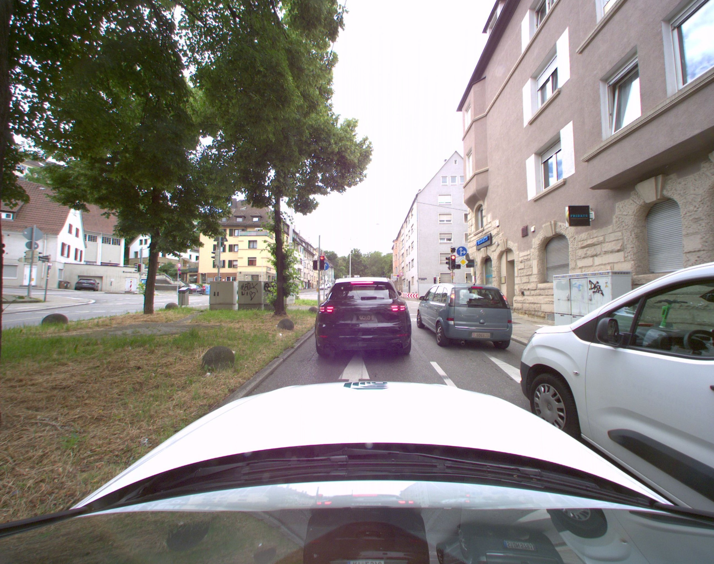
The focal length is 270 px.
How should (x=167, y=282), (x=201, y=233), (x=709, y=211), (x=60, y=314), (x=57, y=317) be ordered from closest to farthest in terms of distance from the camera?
(x=709, y=211) → (x=201, y=233) → (x=57, y=317) → (x=60, y=314) → (x=167, y=282)

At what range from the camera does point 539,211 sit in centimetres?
1056

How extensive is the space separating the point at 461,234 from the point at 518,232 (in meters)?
25.2

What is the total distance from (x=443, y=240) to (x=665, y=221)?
112 feet

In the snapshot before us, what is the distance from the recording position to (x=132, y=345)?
5.04 meters

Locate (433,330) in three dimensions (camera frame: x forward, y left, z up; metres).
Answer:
(7.36, -1.97, -1.35)

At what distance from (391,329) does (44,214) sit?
157ft

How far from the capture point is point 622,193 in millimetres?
7095

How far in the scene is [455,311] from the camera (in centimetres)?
624

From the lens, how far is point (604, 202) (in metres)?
7.64

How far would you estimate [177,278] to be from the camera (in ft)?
142

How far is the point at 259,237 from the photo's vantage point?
47.3 metres

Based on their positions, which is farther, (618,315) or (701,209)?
(701,209)

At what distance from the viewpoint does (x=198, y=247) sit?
9587 mm

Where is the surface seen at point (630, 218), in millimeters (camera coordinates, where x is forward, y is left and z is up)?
(6895, -6942, 1579)

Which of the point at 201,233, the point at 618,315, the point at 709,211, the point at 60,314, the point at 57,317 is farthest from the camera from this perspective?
the point at 60,314

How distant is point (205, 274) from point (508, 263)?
171 ft

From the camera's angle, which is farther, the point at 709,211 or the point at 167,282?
the point at 167,282

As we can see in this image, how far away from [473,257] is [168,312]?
16.7 m

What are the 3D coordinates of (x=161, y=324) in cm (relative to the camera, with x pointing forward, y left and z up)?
(847, 636, -138)

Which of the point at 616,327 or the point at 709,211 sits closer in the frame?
the point at 616,327

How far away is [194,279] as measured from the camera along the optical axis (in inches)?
1991

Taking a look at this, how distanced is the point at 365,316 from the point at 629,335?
3.54 meters
